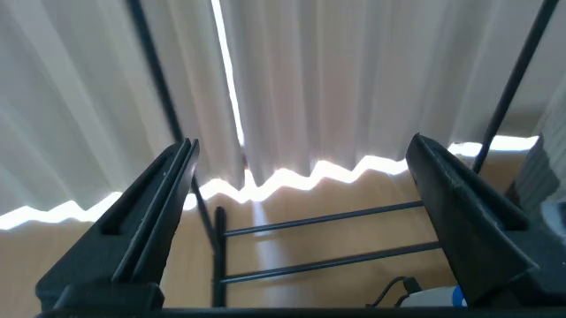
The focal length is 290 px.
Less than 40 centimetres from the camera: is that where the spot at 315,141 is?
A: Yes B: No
B
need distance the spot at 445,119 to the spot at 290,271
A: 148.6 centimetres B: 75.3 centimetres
B
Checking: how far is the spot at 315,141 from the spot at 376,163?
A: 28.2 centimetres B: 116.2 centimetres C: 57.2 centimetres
A
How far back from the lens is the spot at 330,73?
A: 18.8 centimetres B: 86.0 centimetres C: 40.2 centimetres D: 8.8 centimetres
B
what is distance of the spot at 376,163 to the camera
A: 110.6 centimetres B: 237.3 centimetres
A
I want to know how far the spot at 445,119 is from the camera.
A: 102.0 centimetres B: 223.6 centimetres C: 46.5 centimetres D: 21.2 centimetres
A
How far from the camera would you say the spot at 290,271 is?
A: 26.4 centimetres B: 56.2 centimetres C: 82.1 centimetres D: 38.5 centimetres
C
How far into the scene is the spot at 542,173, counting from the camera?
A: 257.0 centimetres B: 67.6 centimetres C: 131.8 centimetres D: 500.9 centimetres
B
